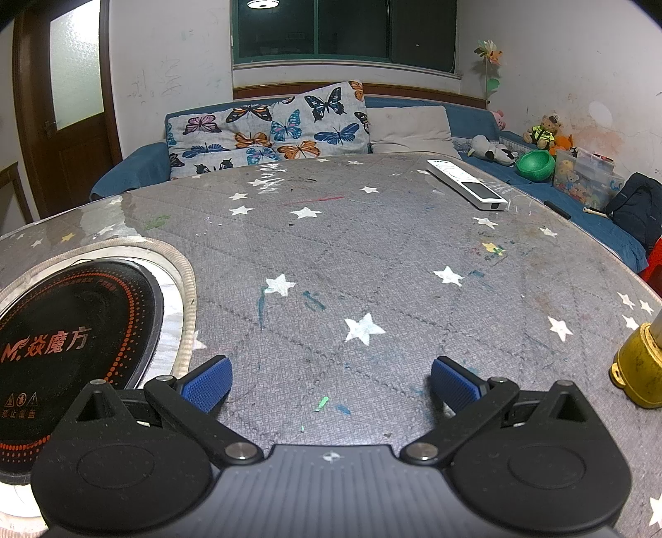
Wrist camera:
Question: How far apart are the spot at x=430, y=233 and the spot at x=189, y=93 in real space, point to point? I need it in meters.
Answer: Approx. 1.88 meters

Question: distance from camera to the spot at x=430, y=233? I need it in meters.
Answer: Approx. 0.27 meters

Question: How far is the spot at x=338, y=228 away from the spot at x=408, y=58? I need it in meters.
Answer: Approx. 2.90 meters

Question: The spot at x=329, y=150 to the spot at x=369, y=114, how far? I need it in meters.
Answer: Approx. 0.34 meters

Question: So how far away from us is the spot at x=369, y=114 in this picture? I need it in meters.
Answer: Approx. 1.59 meters

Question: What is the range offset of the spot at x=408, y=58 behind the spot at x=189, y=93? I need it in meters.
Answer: Approx. 0.75 meters

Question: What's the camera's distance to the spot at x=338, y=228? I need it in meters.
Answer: Approx. 0.28 meters

